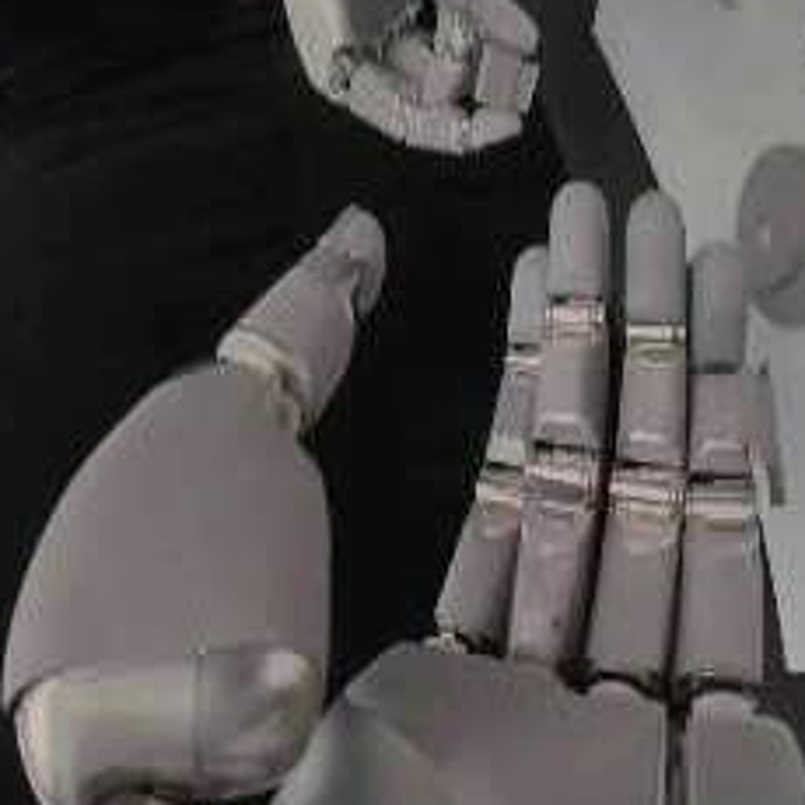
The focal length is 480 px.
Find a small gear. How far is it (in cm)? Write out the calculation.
Position in the image: (792, 208)
Edges: (794, 145), (794, 327)
Span in pixels = 327 - 145 = 182 px
True span: about 6.0 cm
Distance = focal length * true span / span in pixels = 480 * 6.0 / 182 = 15.8 cm
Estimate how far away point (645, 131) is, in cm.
28.5
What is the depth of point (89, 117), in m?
1.208
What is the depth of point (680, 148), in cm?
24.5
